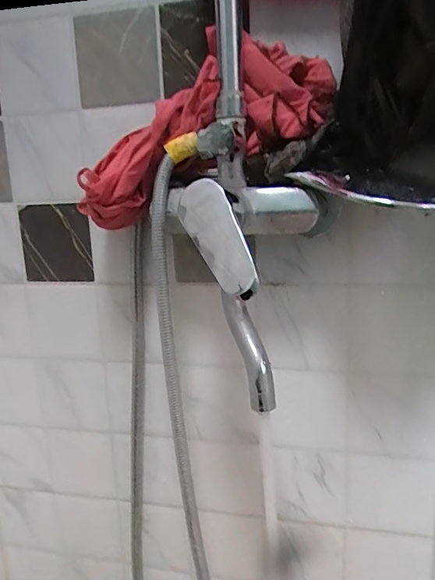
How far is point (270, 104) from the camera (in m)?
0.405
